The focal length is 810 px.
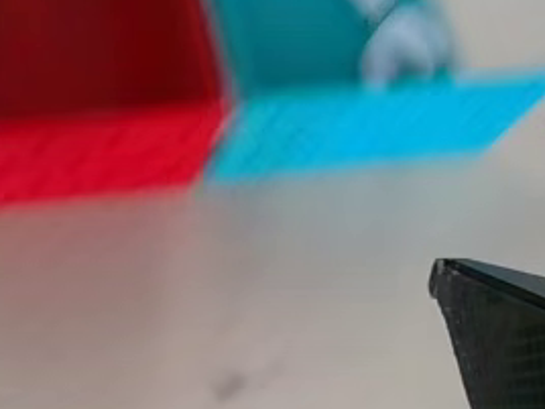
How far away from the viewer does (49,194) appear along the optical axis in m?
0.200

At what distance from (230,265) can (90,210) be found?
3.9cm

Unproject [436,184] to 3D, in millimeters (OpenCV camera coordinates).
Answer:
(45, -6, 241)

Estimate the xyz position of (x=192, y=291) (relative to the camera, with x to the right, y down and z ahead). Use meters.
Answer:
(-0.021, 0.022, 0.205)

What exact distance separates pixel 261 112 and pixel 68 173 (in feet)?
0.165

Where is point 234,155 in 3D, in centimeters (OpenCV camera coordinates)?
(-1.0, -1.3, 21.6)

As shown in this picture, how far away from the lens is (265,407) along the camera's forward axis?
0.632ft

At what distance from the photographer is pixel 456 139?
24.0 cm

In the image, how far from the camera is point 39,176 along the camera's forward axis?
19.1 cm

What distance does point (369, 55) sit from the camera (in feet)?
0.810

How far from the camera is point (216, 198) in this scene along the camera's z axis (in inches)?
8.65

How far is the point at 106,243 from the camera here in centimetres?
20.4

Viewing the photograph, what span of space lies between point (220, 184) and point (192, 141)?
0.024m

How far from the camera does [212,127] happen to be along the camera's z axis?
0.199 meters

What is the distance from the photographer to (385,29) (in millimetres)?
250
